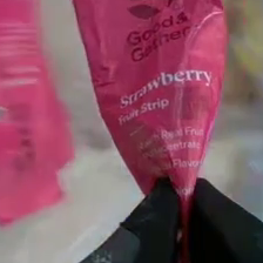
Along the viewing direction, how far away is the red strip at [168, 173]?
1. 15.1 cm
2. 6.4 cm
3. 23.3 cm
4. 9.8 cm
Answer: 4
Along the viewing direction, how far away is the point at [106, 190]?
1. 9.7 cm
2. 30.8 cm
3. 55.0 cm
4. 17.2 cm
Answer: 2
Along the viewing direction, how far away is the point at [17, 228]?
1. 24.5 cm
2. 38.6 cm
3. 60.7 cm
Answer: 1
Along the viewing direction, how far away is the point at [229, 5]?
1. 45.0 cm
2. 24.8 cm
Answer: 1
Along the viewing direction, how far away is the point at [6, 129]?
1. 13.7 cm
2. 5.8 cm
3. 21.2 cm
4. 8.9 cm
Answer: 3
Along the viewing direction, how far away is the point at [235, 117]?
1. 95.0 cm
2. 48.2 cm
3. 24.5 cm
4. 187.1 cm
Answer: 2
